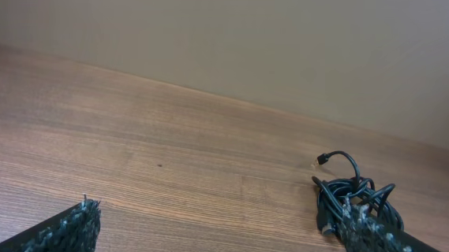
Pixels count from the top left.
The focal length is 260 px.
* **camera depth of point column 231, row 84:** 24.2 inches
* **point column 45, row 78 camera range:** 19.0 inches
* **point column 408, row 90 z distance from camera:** 24.3 inches
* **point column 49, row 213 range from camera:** 10.2 inches
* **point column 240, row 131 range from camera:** 19.7 inches
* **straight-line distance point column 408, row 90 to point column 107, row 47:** 28.3 inches
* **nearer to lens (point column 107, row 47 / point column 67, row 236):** point column 67, row 236
